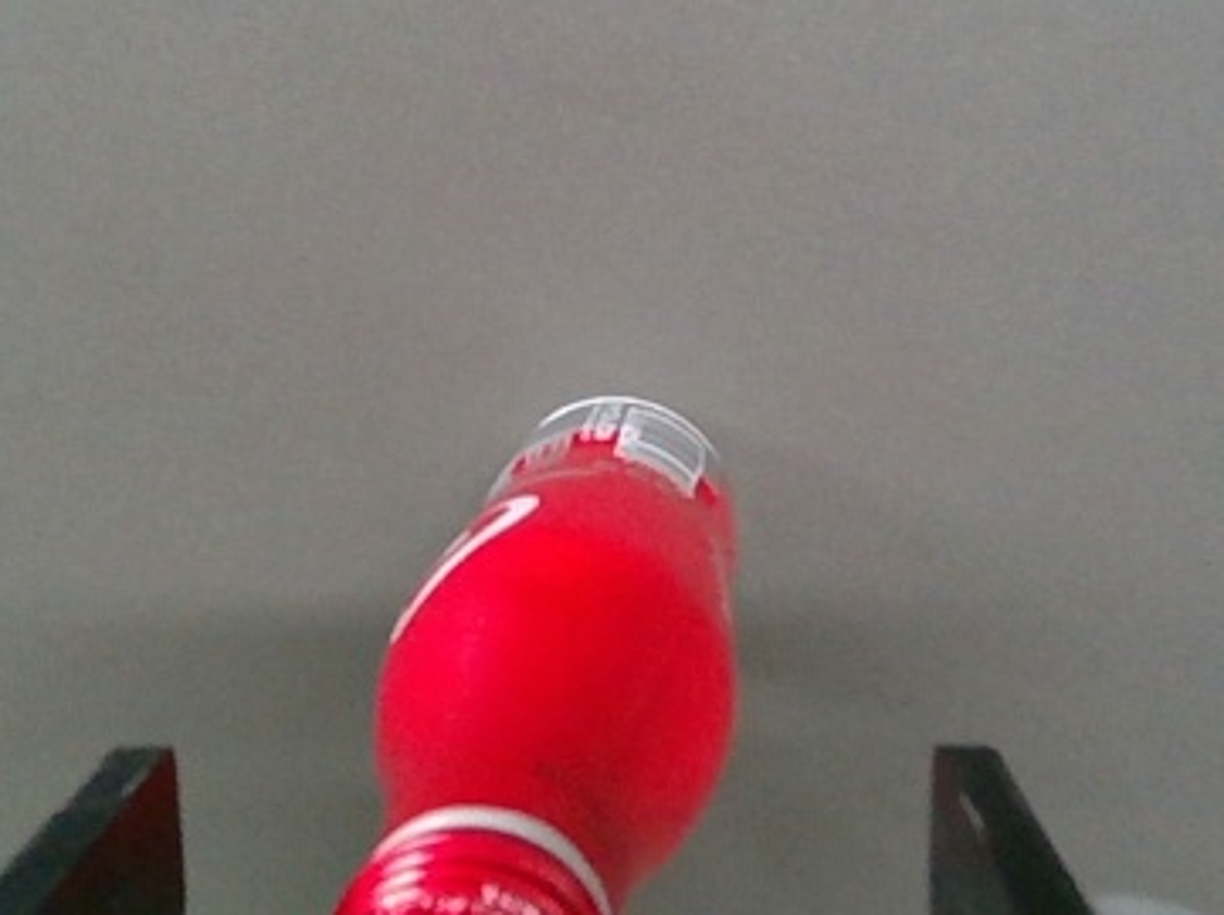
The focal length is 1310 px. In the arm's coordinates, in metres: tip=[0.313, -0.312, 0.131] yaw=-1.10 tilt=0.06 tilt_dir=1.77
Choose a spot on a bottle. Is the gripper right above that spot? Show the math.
Bottle: at (537, 811)
Spot straight below the gripper: (540, 772)
Gap right in the image ~ 0.003 m
Gap up in the image ~ 0.008 m, after correcting for the viewing angle (in raw pixels, the point is below the landing spot)
Image right, in the arm's axes = (cos(yaw), sin(yaw)) = (cos(-1.10), sin(-1.10)) = (0.454, -0.891)
Image up, in the arm's axes = (-sin(yaw), cos(yaw)) = (0.891, 0.454)
Move = gap right * image right + gap up * image up = 0.003 * (0.454, -0.891) + 0.008 * (0.891, 0.454) = (0.008, 0.001) m
Goal = tip + move = (0.313, -0.312) + (0.008, 0.001) = (0.321, -0.311) m
Length of the move = sqrt(0.008**2 + 0.001**2) = 0.008 m
Lined up (within 0.02 m)? 0.008 < 0.02, so yes
